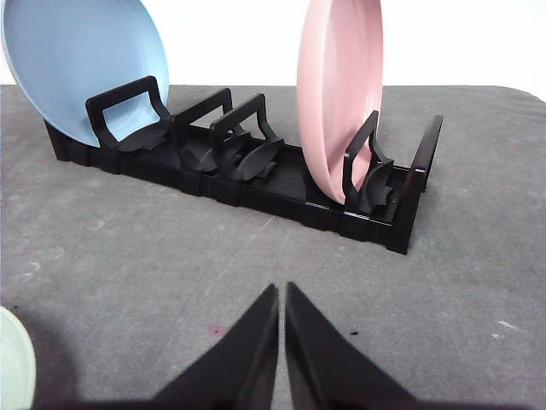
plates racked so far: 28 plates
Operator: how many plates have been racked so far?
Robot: 28 plates have been racked so far.
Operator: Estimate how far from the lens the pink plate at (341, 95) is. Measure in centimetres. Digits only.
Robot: 37.3
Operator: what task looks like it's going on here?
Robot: loading plates into a rack
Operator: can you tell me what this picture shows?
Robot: a black rack on a dark grey surface holds a light blue plate and a pink plate upright, with part of a pale green plate at the left edge and dark gripper fingers at the bottom.
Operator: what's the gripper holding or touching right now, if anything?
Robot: nothing
